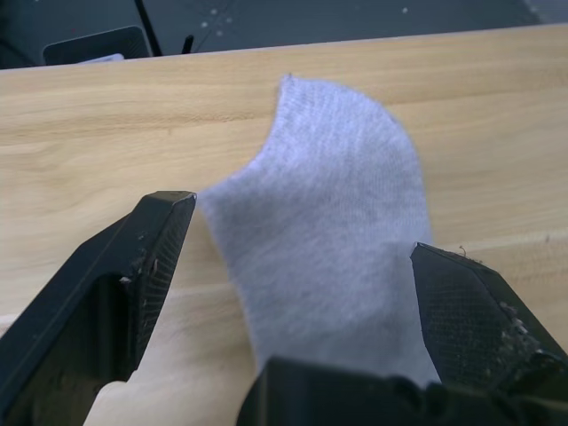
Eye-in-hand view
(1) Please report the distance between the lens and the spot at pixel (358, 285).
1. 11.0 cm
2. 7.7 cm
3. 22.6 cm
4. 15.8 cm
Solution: 1
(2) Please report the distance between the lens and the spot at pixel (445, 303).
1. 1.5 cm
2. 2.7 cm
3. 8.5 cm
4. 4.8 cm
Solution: 3
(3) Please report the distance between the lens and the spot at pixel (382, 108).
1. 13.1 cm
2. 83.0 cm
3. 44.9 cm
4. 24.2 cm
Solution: 1
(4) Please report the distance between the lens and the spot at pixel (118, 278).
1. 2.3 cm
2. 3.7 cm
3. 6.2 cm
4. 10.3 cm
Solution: 3
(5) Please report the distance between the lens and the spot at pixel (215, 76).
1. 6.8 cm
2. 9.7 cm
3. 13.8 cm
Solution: 3
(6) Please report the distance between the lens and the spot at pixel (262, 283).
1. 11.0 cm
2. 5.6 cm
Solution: 1
